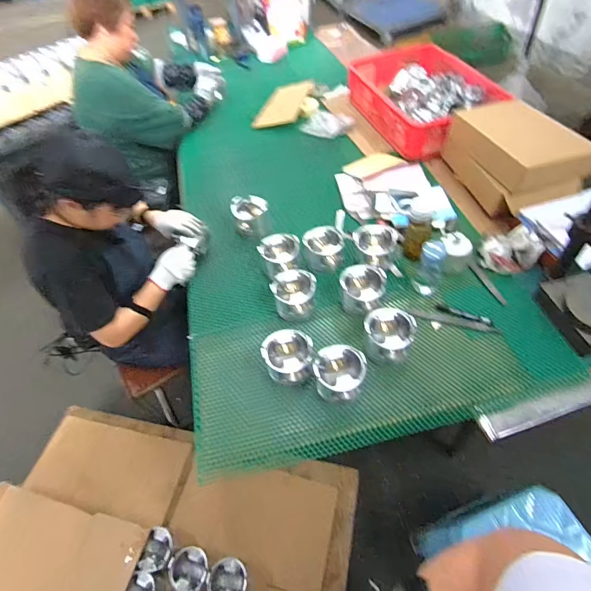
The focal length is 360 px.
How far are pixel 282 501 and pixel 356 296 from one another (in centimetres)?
81.0

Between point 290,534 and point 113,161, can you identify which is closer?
point 113,161

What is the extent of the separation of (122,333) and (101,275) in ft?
0.61

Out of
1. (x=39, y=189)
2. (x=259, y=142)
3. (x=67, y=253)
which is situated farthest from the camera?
(x=259, y=142)

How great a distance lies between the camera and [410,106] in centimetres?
153.8

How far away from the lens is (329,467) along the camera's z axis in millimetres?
1299

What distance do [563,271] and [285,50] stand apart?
2.12 m

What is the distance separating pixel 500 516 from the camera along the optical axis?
90.9 cm

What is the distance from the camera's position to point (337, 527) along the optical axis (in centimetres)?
122.4

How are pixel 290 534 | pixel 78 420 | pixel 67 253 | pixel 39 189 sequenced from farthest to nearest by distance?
1. pixel 78 420
2. pixel 290 534
3. pixel 67 253
4. pixel 39 189

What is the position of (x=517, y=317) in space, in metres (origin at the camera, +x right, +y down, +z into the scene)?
(0.594, 0.058, 0.976)

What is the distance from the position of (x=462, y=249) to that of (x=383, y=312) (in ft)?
1.07

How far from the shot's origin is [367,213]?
4.161 ft

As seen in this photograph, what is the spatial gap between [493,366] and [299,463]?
0.76 meters

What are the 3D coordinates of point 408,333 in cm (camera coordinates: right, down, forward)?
(27.5, 9.4, 88.9)

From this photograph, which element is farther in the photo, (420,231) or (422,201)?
(422,201)

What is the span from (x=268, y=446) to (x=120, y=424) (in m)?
0.61

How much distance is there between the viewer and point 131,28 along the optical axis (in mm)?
1548

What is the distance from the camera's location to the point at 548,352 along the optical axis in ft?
2.96

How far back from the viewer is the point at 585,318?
2.885 ft

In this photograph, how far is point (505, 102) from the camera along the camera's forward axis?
4.726 feet

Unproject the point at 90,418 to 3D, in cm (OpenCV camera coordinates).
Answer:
(-80.8, 48.4, 143.6)
